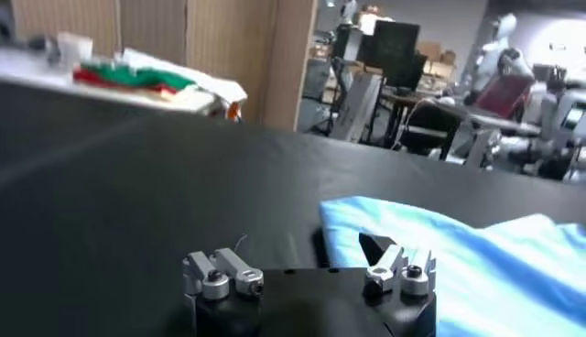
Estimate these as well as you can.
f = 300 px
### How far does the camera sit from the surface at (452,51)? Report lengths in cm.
I'd say 591.0 cm.

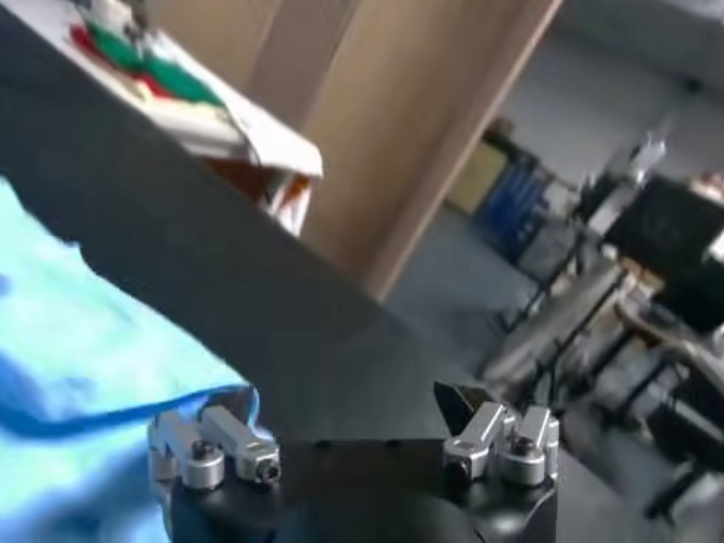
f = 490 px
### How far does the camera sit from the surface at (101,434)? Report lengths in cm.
I'd say 22.3 cm.

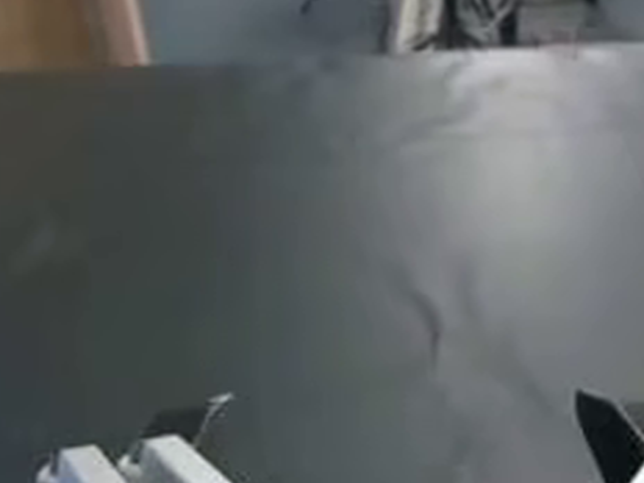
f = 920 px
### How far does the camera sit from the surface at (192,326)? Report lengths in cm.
I'd say 38.2 cm.

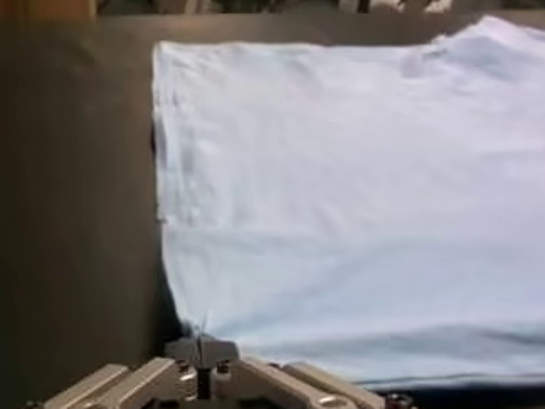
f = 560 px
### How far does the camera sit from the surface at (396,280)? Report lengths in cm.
I'd say 31.0 cm.

